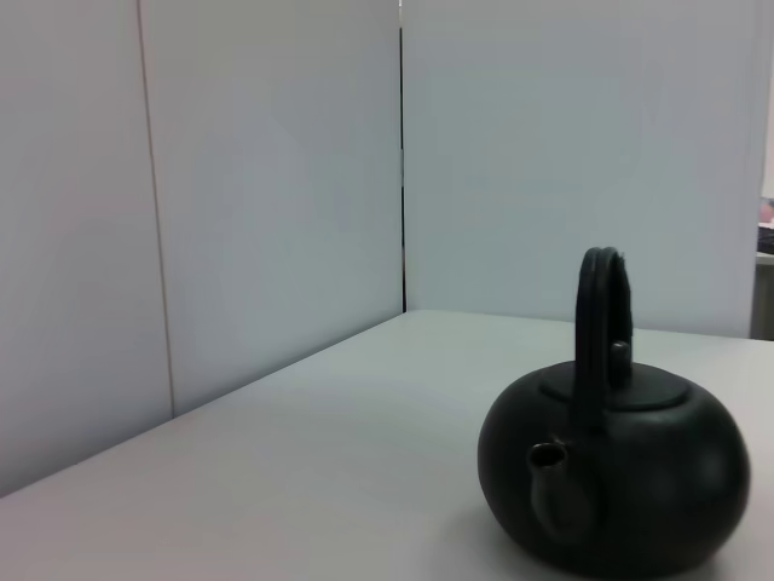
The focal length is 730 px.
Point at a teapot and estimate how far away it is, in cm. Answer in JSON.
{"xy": [613, 465], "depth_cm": 32.7}
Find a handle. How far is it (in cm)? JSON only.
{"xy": [602, 308], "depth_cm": 34.1}
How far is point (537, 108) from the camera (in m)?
0.837
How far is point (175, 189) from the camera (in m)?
0.593
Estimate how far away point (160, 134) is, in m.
0.573
